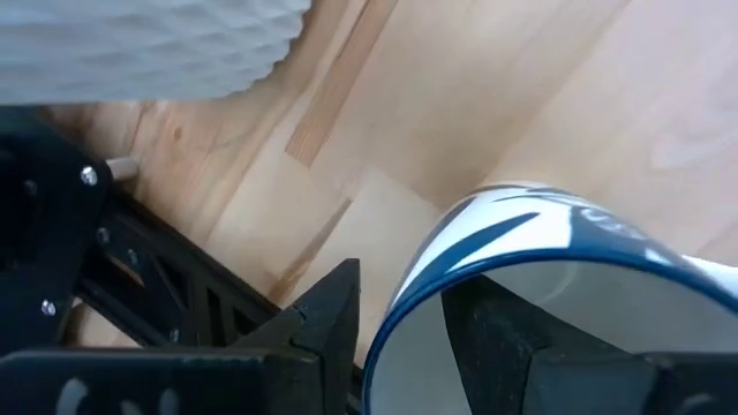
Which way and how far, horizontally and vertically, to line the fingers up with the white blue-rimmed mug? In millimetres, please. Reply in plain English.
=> Shift 22 mm to the right and 24 mm up.
